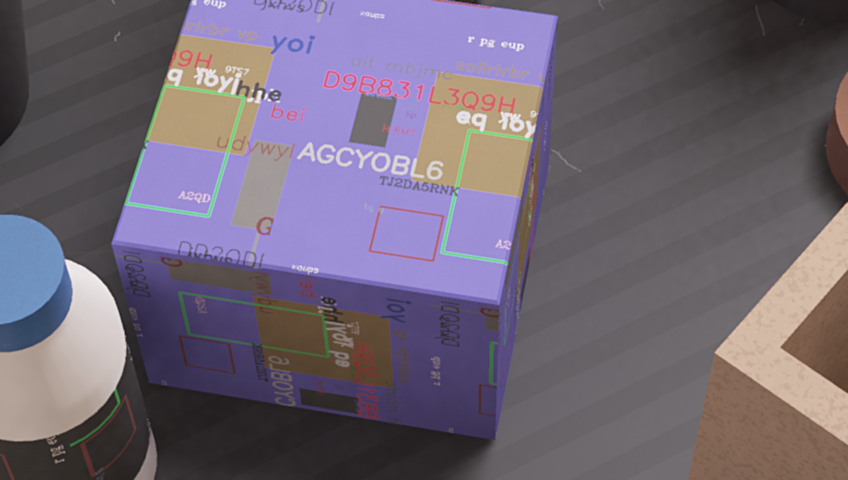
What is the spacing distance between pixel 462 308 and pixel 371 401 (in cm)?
6.3

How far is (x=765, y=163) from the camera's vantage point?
1.995 ft

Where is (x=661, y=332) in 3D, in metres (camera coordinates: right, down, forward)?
(0.067, 0.026, 0.577)

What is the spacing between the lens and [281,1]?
1.803ft

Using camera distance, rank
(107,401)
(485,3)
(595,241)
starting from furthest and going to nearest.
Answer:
(485,3), (595,241), (107,401)

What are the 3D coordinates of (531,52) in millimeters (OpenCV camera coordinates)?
(28, -50, 539)

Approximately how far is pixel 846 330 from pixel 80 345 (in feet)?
0.593

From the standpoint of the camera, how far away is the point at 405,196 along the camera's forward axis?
51.5 centimetres

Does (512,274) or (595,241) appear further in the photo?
(595,241)

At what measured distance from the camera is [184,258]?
508 mm

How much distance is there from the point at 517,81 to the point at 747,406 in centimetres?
17.0

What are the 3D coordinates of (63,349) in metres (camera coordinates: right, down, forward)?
(-0.085, 0.026, 0.482)

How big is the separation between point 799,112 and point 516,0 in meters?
0.096

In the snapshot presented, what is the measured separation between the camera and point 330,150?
523 mm

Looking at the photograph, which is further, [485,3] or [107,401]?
[485,3]

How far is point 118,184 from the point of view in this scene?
60.8cm

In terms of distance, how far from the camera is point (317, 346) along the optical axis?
1.751 ft

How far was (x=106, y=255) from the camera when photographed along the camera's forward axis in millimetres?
595

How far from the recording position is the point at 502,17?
1.789 feet

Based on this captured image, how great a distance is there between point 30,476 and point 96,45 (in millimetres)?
174

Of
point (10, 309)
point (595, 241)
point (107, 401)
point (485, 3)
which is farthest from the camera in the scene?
point (485, 3)

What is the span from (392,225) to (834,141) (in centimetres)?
15.8

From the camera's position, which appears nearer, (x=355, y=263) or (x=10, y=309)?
(x=10, y=309)
